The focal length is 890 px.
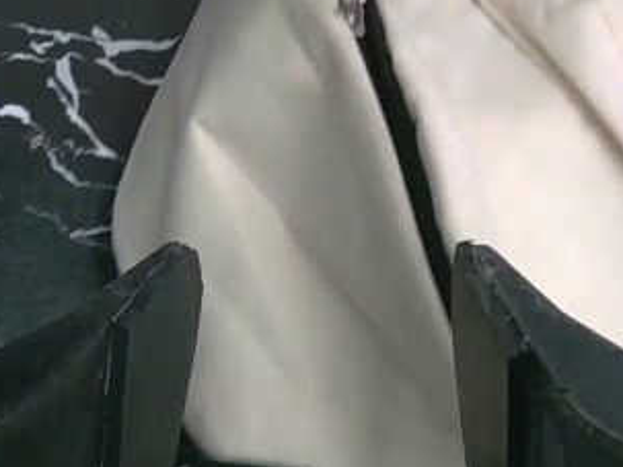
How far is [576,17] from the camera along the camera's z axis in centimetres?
30.9

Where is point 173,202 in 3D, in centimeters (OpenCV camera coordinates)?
(-3.8, -0.9, 25.6)

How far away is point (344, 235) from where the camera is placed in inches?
9.18

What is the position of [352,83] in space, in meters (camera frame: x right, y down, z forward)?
(0.010, -0.036, 0.211)

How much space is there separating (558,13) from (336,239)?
0.137 m

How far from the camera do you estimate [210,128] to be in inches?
9.70

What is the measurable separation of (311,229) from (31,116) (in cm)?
12.6

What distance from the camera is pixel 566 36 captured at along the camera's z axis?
0.307 m

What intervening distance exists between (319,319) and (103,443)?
150mm

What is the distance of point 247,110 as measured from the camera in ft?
0.783

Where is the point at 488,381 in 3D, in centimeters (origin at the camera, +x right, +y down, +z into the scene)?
(2.1, 1.7, 10.5)

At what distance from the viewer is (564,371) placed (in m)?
0.089

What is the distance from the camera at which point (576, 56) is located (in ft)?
0.999

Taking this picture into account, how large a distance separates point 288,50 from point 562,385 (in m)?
0.157

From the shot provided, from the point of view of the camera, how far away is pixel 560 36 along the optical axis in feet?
1.007

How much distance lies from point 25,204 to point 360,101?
0.457ft

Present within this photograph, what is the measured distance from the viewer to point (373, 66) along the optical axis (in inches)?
8.45
